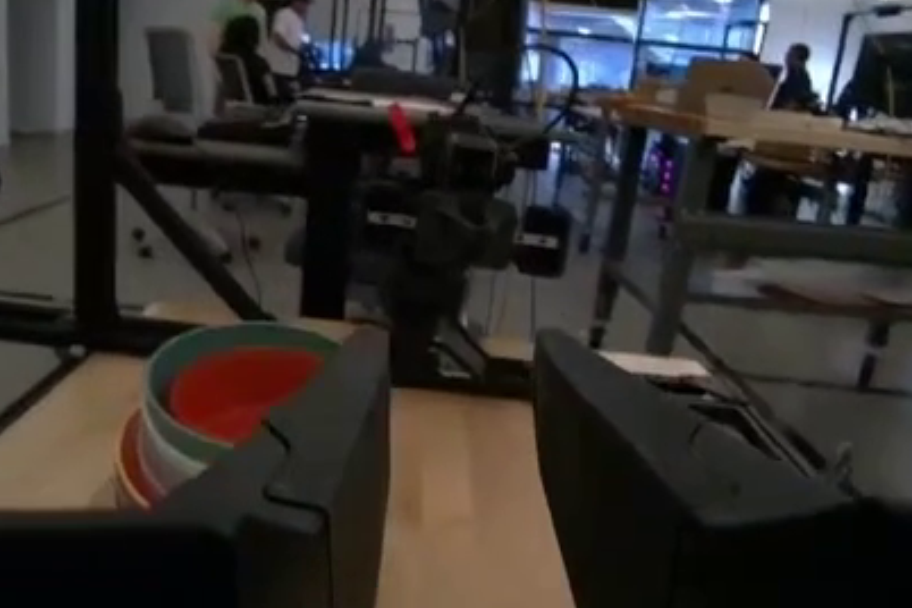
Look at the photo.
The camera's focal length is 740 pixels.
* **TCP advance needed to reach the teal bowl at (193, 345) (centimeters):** 35
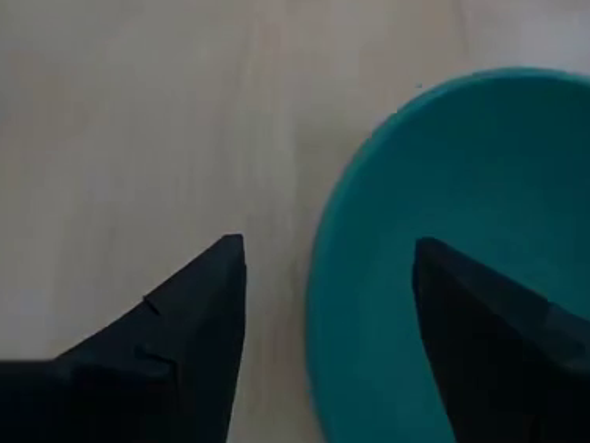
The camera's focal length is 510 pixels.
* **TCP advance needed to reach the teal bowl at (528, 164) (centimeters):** 7
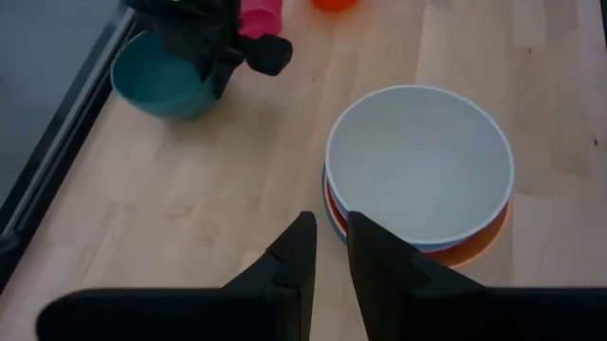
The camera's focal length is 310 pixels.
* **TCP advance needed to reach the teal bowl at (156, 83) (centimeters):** 37
